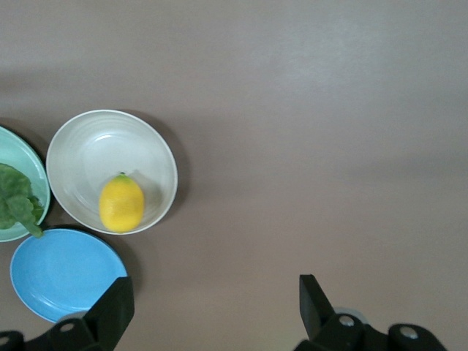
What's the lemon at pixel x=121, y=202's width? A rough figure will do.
6 cm

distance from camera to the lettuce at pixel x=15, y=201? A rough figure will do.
43 cm

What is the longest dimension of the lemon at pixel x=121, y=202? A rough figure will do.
9 cm

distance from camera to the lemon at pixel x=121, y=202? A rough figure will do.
39 cm

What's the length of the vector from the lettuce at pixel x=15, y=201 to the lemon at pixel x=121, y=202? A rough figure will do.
18 cm

